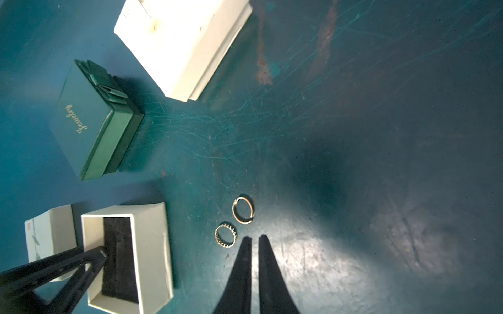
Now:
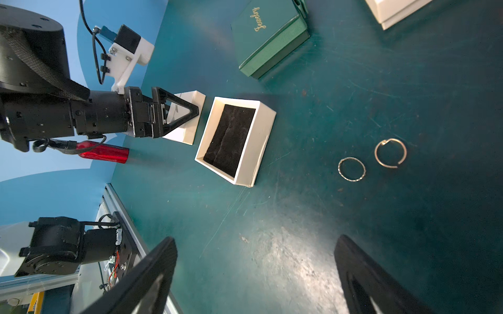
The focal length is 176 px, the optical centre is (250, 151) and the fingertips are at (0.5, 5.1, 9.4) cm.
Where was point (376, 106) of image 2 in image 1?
[219, 170]
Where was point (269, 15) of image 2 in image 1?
[85, 114]
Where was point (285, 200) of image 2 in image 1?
[193, 288]
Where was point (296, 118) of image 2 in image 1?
[168, 202]
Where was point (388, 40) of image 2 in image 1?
[203, 108]
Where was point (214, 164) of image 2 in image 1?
[116, 297]
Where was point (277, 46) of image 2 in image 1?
[111, 142]
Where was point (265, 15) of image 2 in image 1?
[81, 114]
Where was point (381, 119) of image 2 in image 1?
[227, 181]
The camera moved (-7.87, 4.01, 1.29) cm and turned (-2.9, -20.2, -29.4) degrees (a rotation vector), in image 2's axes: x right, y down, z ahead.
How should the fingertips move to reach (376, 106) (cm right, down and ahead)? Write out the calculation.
Match in image 1: (219, 170)
Lens distortion: small
Corrected for the turn = (219, 170) rotated by (2.9, 20.2, 29.4) degrees = (276, 159)
Parallax in x = 276 - 376 = -100 px
Pixels from centre = 276 - 250 = 26 px
Depth = (focal length * move right - pixels from centre * move ahead) / parallax = (176 * (-7.87) - 26 * 1.29) / (-100) = (-1385.12 - 33.54) / (-100) = -1418.66 / (-100) = 14.2 cm
Right of the camera ~ 10.1 cm
Down from the camera ~ -3.3 cm
Offset = (right, down, depth) - fingertips = (10.1, -3.3, 14.2) - (0.5, 5.1, 9.4) = (9.6, -8.4, 4.8) cm
Between the fingers? no
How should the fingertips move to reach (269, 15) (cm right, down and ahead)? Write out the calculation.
Match in image 1: (85, 114)
Lens distortion: small
Corrected for the turn = (85, 114) rotated by (2.9, 20.2, 29.4) degrees = (203, 63)
Parallax in x = 203 - 269 = -66 px
Pixels from centre = 203 - 250 = -47 px
Depth = (focal length * move right - pixels from centre * move ahead) / parallax = (176 * (-7.87) - (-47) * 1.29) / (-66) = (-1385.12 - (-60.63)) / (-66) = -1324.49 / (-66) = 20.1 cm
Right of the camera ~ 2.1 cm
Down from the camera ~ -14.4 cm
Offset = (right, down, depth) - fingertips = (2.1, -14.4, 20.1) - (0.5, 5.1, 9.4) = (1.6, -19.5, 10.7) cm
Between the fingers? no
